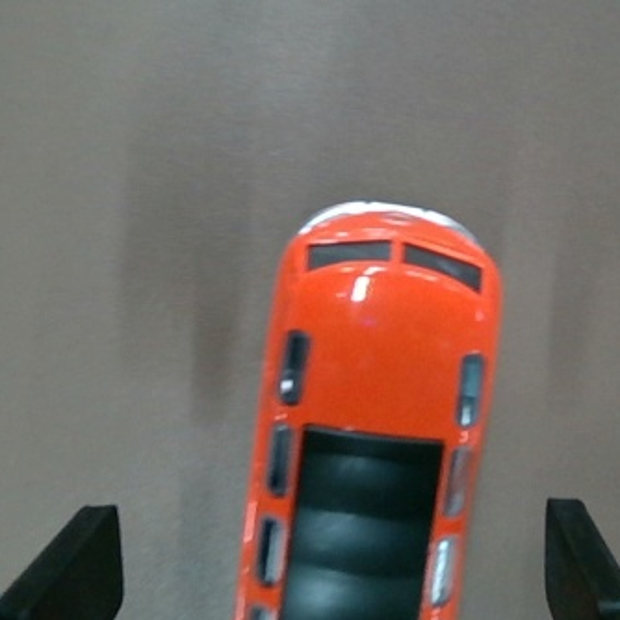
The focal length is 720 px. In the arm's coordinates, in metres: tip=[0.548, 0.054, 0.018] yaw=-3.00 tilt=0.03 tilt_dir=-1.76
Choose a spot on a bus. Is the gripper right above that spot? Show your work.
Bus: pixel (368, 461)
Where the gripper would land: (337, 517)
Offset right in the picture ≈ 0.008 m
Offset up in the picture ≈ 0.020 m
Picture right, in the arm's axes = (cos(yaw), sin(yaw)) = (cos(-3.00), sin(-3.00)) = (-0.990, -0.141)
Picture up, in the arm's axes = (-sin(yaw), cos(yaw)) = (0.141, -0.990)
Move = offset right · picture right + offset up · picture up = 0.008 · (-0.990, -0.141) + 0.020 · (0.141, -0.990) = (-0.005, -0.021) m
Goal = tip + move = (0.548, 0.054) + (-0.005, -0.021) = (0.543, 0.033) m
Distance to move = √((-0.005)² + (-0.021)²) = 0.022 m
Lined up (within 0.02 m)? 0.022 ≥ 0.02, so no
